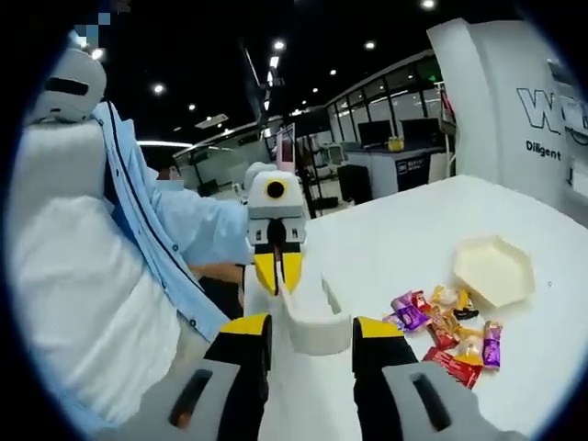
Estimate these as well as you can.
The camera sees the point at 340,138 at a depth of 5.45 metres.
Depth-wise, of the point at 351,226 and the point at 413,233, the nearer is the point at 413,233.
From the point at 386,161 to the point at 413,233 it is 1.89 metres.
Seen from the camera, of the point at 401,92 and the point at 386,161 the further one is the point at 401,92.
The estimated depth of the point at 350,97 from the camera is 4.48 metres.
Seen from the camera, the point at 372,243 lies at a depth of 0.49 metres.
